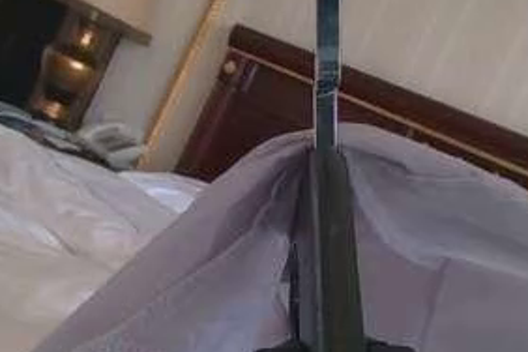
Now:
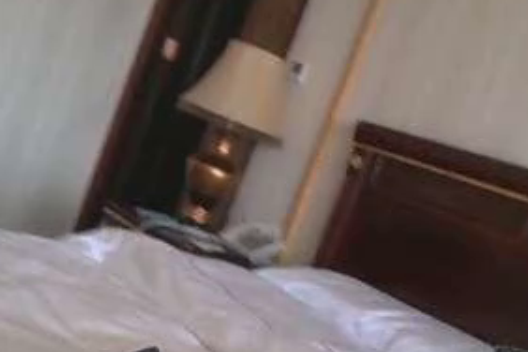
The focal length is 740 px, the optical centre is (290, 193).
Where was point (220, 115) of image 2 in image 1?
[84, 1]
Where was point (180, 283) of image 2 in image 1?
[38, 178]
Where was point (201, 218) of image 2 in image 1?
[55, 113]
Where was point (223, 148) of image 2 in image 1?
[85, 40]
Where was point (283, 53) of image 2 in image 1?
out of view
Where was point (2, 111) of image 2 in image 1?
out of view
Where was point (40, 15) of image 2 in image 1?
out of view
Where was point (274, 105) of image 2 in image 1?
out of view
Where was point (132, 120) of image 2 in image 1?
out of view
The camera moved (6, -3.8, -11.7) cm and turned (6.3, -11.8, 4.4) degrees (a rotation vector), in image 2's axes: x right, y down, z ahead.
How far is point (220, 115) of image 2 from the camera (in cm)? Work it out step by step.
In image 1: (84, 1)
Lens distortion: small
Without the rotation = (84, 1) rotated by (-6.3, 11.8, -4.4) degrees = (234, 101)
Disparity in x = 234 - 220 = 14 px
Pixels from centre = 234 - 290 = -56 px
Depth = (focal length * move right - pixels from centre * move ahead) / disparity = (740 * 6 - (-56) * (-11.7)) / 14 = (4440 - 655.2) / 14 = 3784.8 / 14 = 270.3 cm
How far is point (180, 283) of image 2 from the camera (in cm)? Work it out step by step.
In image 1: (38, 178)
Lens distortion: small
Without the rotation = (38, 178) rotated by (-6.3, 11.8, -4.4) degrees = (201, 271)
Disparity in x = 201 - 180 = 21 px
Pixels from centre = 201 - 290 = -89 px
Depth = (focal length * move right - pixels from centre * move ahead) / disparity = (740 * 6 - (-89) * (-11.7)) / 21 = (4440 - 1041.3) / 21 = 3398.7 / 21 = 161.8 cm
